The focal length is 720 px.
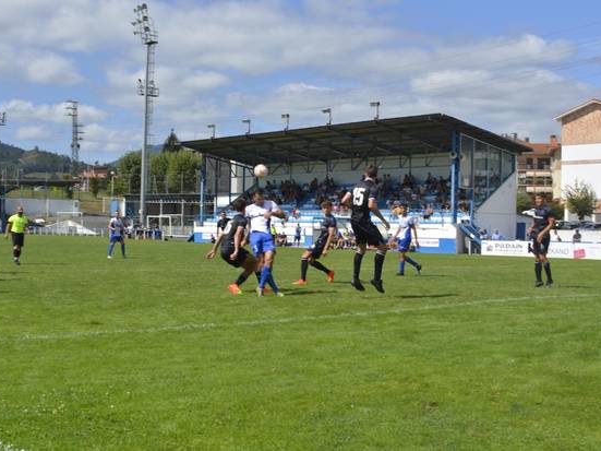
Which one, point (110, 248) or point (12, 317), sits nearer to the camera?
point (12, 317)

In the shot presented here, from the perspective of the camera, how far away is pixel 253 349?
7901 mm

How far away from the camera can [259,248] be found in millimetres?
12943

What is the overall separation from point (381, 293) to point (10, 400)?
337 inches

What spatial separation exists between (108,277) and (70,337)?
371 inches

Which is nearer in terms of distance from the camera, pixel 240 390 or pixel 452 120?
pixel 240 390

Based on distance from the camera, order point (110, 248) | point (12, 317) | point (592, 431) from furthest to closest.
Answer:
point (110, 248) → point (12, 317) → point (592, 431)

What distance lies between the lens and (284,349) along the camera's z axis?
7.88 metres

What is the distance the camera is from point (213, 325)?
31.4ft

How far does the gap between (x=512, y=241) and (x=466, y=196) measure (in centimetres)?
984

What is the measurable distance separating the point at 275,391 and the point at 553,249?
125ft

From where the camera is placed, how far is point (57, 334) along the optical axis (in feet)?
29.2

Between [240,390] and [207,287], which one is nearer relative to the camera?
[240,390]

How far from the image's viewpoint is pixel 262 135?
6143cm

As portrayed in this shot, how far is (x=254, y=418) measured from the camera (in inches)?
212

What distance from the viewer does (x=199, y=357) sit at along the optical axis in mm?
7509

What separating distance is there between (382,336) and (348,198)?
411cm

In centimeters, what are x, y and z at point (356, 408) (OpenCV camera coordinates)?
(44, 144, 564)

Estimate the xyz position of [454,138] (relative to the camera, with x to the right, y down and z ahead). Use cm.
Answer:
(1102, -626, 5131)

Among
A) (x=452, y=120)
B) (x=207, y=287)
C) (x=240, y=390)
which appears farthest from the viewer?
(x=452, y=120)

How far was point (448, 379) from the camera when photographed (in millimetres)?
6532

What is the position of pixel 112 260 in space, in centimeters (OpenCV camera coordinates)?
(-722, 134, 2751)

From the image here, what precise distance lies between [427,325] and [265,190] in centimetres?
5937
